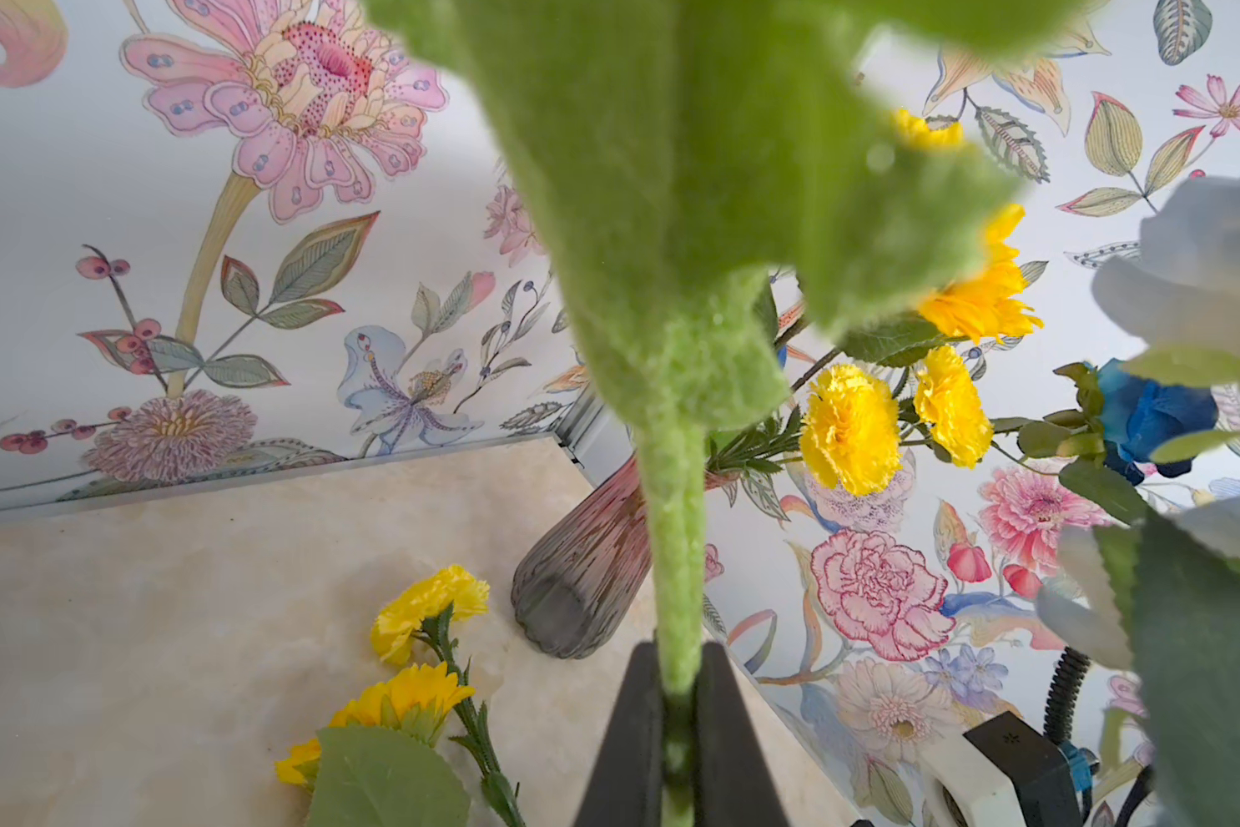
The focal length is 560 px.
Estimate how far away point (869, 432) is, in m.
0.317
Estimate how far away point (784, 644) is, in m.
0.705
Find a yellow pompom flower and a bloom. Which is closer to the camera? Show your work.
Yellow pompom flower: pixel (848, 438), depth ~ 31.3 cm
Bloom: pixel (881, 594), depth ~ 66.0 cm
Depths: 31.3 < 66.0
Answer: yellow pompom flower
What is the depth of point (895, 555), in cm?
65.5
